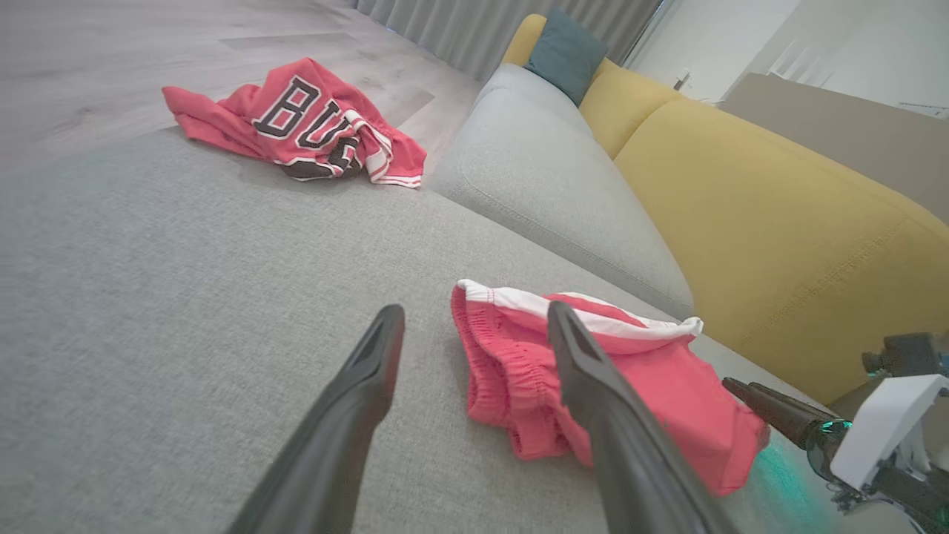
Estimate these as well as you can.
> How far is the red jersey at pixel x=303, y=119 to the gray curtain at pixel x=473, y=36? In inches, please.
138.8 inches
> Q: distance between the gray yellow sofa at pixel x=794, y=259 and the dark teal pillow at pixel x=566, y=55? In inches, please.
89.2 inches
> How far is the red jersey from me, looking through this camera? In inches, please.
11.7 inches
